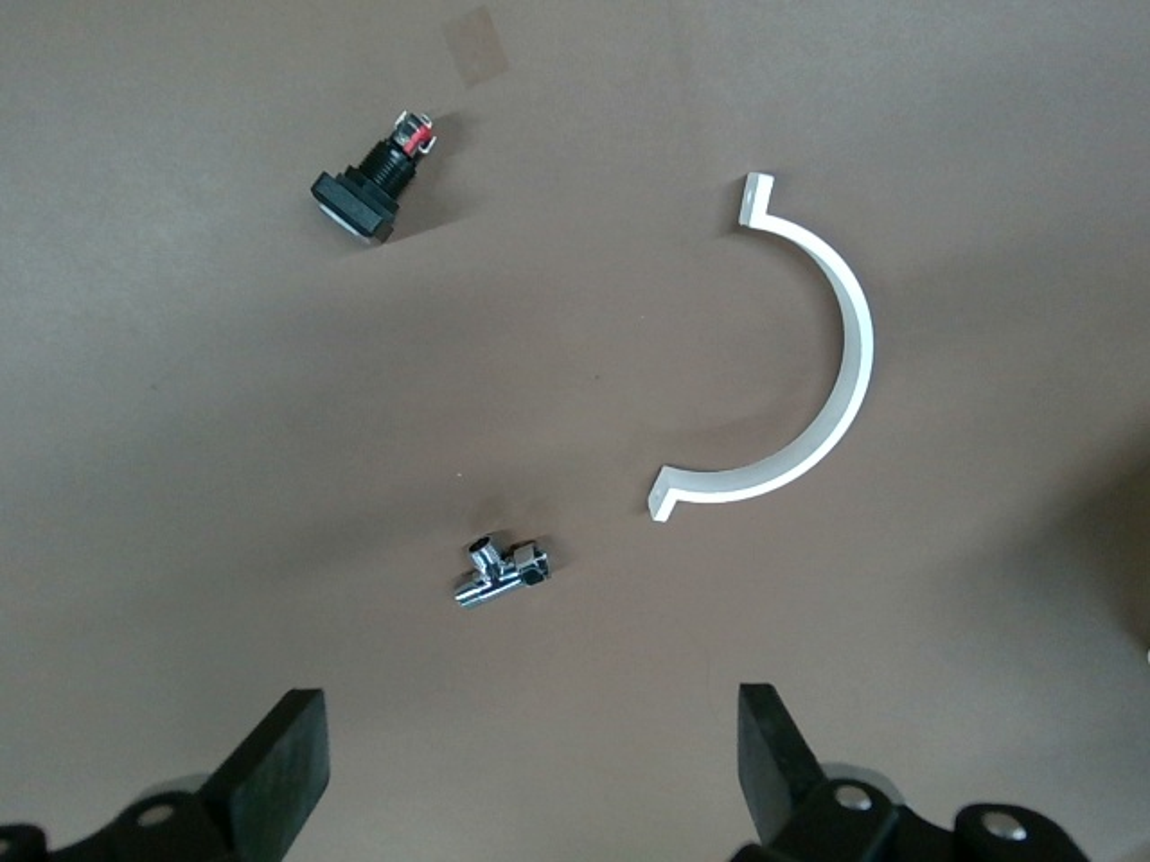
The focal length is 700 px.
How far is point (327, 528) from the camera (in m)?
0.42
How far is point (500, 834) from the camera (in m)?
0.52
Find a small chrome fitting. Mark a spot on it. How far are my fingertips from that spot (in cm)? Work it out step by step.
Where the fingertips would meet: pixel (537, 701), depth ≈ 16.4 cm
Small chrome fitting: pixel (504, 571), depth ≈ 41.8 cm
Forward = object depth − fingertip depth = 41.8 − 16.4 = 25.4 cm
Right of the fingertips ≈ -3.6 cm
Down from the fingertips ≈ 1.8 cm
Total distance = √(forward² + right² + down²) = √(25.4² + (-3.6)² + 1.8²) = 25.7 cm
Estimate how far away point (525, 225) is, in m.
0.35
